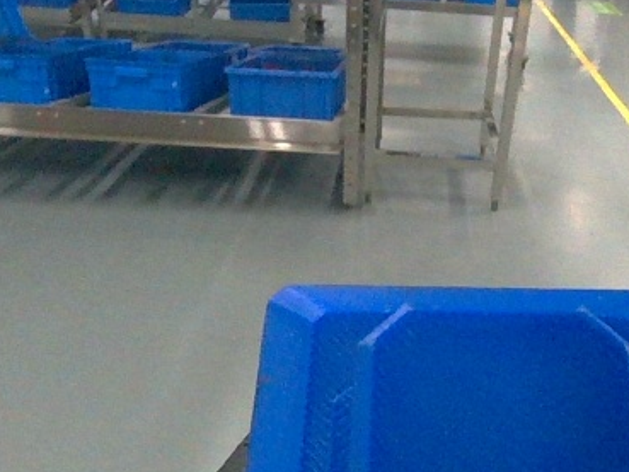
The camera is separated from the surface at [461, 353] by 7 centimeters.
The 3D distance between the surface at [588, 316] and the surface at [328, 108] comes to 219 centimeters.
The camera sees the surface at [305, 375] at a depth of 7 centimeters.
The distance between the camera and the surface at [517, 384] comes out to 7 centimeters.
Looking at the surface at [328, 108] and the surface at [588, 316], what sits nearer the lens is the surface at [588, 316].
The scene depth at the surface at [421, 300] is 7 centimeters.
